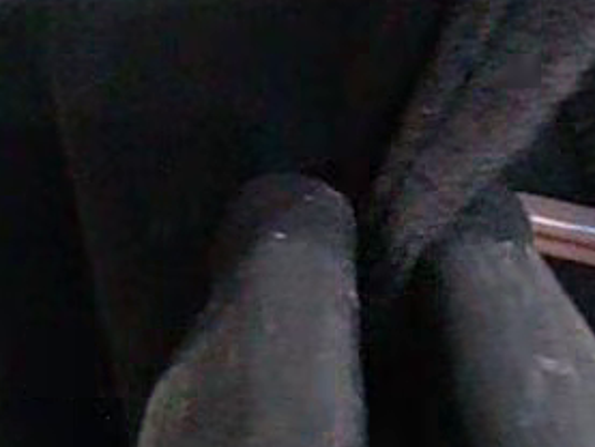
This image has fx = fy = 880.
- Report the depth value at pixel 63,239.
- 114 millimeters.
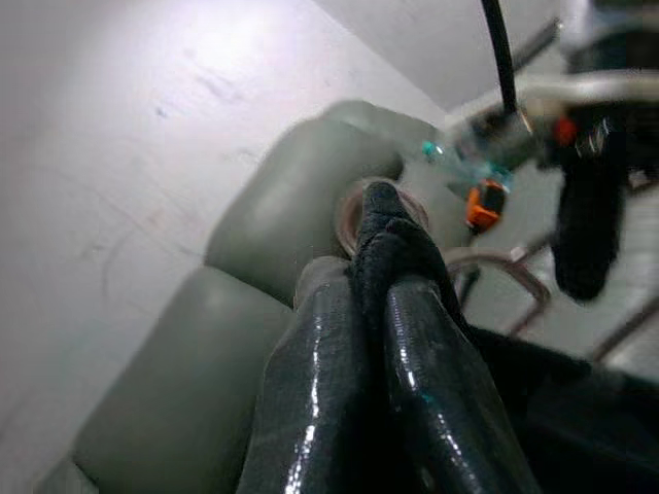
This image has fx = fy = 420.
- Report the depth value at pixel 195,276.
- 988 millimeters.
